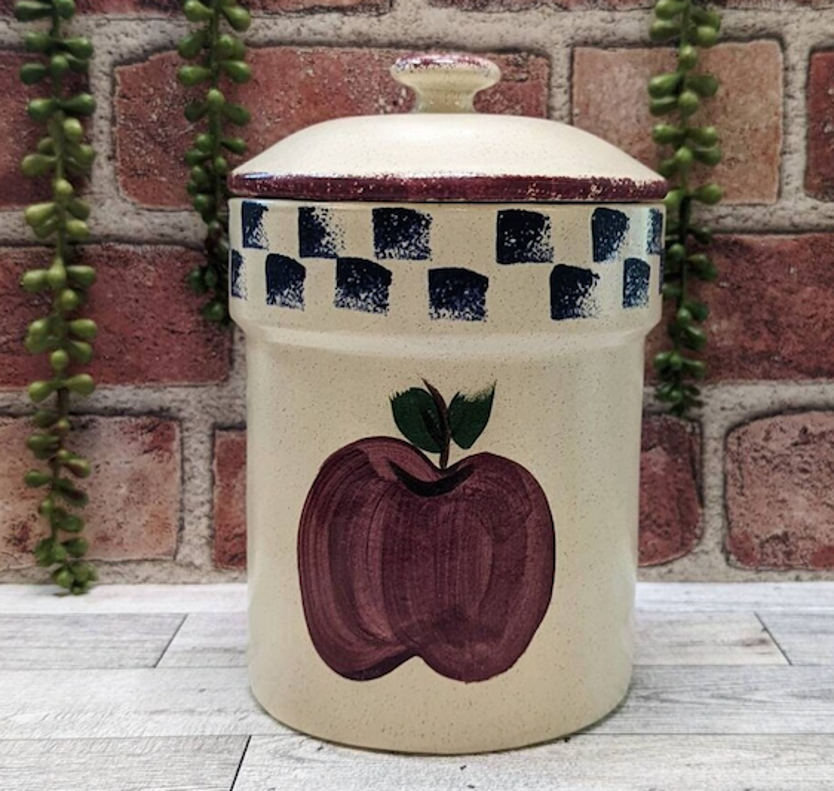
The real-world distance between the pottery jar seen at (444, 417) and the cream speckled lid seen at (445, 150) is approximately 9cm.
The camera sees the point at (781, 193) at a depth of 73cm.
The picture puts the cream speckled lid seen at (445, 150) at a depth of 57cm.
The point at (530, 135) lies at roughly 58cm from the camera.
